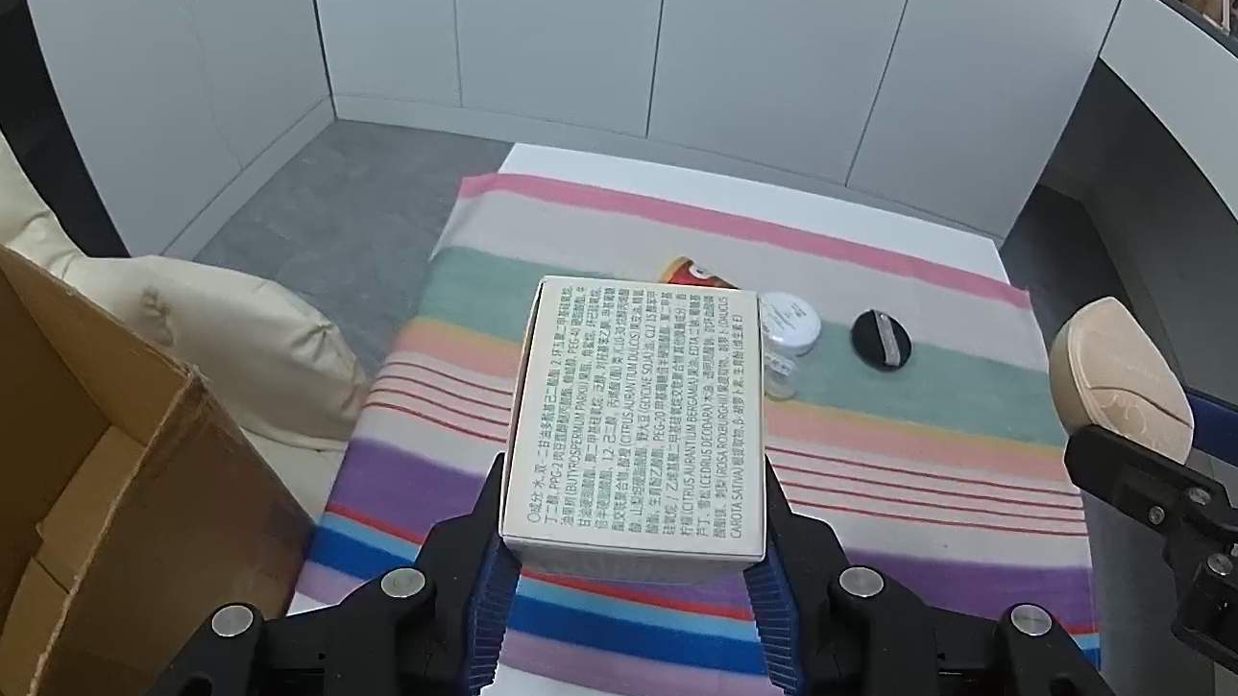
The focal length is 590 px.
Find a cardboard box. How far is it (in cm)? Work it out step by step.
Pixel: (638, 402)
Opposite edges: (511, 423), (761, 439)
Span in the image = √((761 − 511)² + (439 − 423)²) = 251 px
Physical span ≈ 4.2 cm
Distance = focal length × physical span / span in the image = 590 × 4.2 / 251 = 9.9 cm
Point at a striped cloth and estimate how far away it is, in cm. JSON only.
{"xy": [936, 471], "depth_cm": 37.8}
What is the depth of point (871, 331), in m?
0.445
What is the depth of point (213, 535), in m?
0.210
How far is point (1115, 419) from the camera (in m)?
0.123
